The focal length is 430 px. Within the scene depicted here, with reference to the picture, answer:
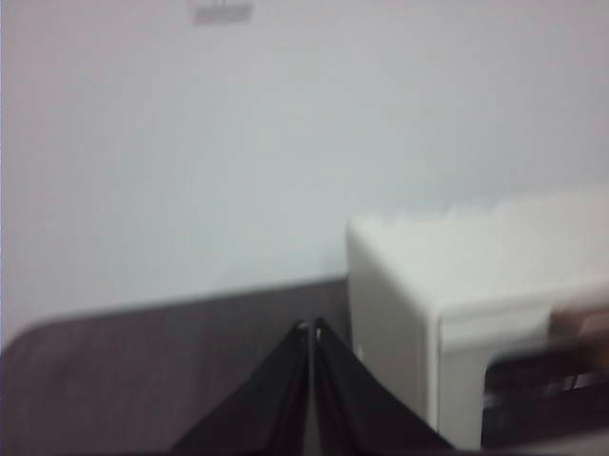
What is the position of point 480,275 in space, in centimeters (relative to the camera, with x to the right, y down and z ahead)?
(12.4, 3.4, 31.9)

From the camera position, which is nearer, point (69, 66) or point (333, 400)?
point (333, 400)

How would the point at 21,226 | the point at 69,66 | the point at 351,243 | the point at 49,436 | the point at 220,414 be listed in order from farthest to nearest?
the point at 21,226 > the point at 69,66 > the point at 49,436 > the point at 351,243 > the point at 220,414

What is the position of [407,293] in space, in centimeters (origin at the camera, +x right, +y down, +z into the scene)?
(6.7, 4.5, 30.3)

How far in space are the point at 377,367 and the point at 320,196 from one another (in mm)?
405

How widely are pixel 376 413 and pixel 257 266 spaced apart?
70.5cm

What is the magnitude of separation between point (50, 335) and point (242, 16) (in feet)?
1.935

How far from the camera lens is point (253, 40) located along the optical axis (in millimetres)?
667

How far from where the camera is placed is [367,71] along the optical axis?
706mm

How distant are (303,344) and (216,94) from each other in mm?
640

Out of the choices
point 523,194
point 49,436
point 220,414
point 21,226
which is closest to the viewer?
point 220,414

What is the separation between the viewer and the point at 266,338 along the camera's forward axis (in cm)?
65.1

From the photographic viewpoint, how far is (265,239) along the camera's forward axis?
75.8cm

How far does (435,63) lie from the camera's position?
0.719 m

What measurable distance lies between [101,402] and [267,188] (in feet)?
1.285

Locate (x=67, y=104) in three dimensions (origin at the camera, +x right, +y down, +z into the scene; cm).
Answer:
(-36.7, -18.8, 65.3)

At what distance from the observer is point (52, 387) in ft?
1.906

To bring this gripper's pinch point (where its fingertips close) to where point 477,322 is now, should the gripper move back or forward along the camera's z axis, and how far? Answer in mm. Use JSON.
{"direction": "forward", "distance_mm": 149}

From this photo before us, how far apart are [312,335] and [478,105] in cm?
72.2

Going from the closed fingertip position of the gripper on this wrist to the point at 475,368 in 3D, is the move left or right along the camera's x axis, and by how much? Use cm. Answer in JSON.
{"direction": "right", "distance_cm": 10.6}

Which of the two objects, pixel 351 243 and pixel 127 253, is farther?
pixel 127 253

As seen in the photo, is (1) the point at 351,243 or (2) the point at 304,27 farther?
(2) the point at 304,27

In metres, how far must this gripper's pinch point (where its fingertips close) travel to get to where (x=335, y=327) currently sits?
0.554

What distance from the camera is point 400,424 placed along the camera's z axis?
7.0 cm

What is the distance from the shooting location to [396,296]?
313 millimetres

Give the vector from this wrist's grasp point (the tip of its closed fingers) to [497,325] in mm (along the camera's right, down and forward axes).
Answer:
(116, 32, 152)

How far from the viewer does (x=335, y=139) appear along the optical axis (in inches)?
28.63
